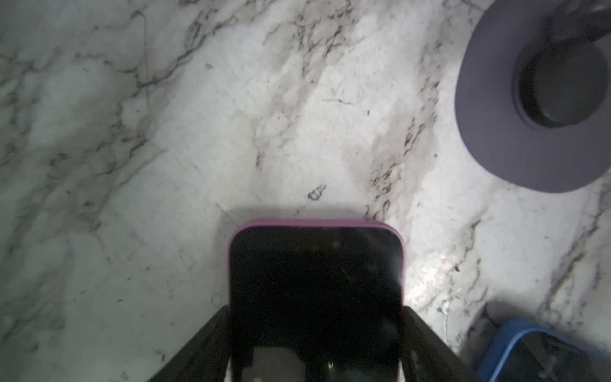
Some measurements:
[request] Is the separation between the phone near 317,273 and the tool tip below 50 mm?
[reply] Yes
